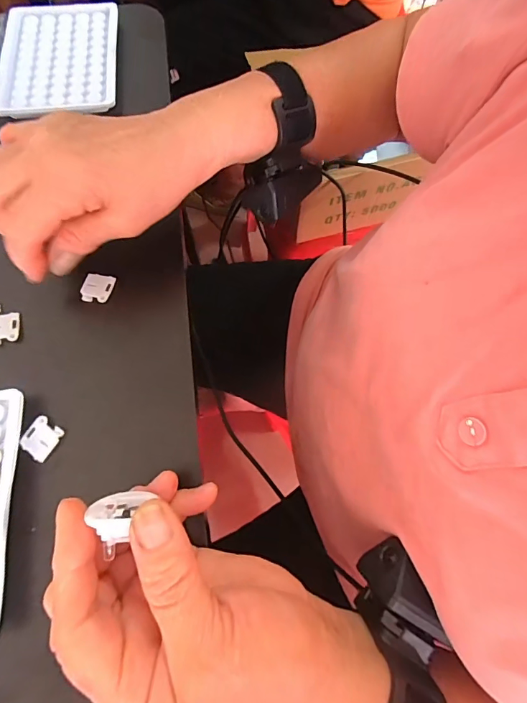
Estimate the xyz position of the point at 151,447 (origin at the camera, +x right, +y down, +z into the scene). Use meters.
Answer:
(-0.071, 0.058, 0.269)

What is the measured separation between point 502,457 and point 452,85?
8.27 inches

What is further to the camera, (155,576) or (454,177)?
(454,177)

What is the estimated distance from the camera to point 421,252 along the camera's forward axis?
0.708 feet

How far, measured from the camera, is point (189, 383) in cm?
28.2

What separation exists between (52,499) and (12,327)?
11.4 centimetres

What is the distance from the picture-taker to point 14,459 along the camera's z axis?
0.253 meters

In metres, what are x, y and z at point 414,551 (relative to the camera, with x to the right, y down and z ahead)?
(0.080, 0.103, 0.228)

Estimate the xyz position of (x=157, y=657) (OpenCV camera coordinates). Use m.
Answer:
(-0.043, 0.121, 0.184)

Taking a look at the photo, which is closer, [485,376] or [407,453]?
[485,376]

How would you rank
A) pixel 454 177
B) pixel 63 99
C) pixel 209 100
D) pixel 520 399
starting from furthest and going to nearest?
pixel 63 99 > pixel 209 100 > pixel 454 177 > pixel 520 399

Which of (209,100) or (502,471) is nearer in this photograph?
(502,471)

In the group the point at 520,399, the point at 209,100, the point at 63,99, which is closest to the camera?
the point at 520,399

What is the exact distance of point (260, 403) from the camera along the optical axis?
541 millimetres

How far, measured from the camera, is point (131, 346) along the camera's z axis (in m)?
0.289

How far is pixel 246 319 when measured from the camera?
1.808 ft

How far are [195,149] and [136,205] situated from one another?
0.169 feet

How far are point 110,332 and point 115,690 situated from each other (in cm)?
19.0

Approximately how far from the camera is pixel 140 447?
0.269m

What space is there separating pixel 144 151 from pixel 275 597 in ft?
0.787

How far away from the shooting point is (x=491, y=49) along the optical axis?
191 millimetres

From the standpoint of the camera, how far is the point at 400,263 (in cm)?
22.7

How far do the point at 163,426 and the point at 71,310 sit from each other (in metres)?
0.107
